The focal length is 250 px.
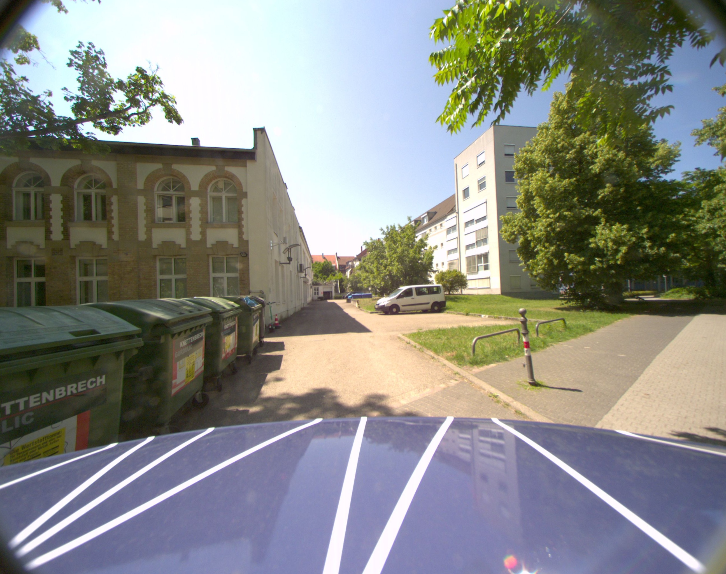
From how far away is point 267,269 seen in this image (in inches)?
438

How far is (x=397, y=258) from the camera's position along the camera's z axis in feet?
78.5

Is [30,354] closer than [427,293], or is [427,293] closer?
[30,354]

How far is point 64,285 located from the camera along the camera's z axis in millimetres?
10062

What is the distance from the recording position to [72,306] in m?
10.2

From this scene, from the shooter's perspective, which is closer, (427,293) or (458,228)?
(427,293)

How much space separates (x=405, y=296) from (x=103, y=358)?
17533 mm

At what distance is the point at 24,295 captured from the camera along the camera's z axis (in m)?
10.5

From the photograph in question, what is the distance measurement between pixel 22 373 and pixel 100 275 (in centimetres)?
1349

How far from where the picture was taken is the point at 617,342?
6738 millimetres

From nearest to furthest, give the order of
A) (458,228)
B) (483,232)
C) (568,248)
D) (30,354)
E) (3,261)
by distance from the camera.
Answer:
(30,354) → (3,261) → (568,248) → (483,232) → (458,228)

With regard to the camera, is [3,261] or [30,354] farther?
[3,261]

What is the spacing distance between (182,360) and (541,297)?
35070 mm

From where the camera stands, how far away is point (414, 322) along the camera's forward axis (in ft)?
42.4

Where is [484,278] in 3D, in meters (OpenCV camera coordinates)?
(14.78, -1.45, 31.48)

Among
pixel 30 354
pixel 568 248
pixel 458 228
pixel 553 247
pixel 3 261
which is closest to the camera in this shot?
pixel 30 354

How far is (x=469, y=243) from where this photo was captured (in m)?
33.9

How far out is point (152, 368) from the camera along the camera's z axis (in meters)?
2.35

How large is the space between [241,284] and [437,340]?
8532 mm

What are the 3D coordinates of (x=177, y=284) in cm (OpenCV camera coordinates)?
(-833, -23, 1136)

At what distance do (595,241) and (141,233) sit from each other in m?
20.4

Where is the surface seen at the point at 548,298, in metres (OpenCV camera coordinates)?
(21.60, 1.01, 29.95)

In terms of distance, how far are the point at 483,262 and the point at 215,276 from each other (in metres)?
30.2
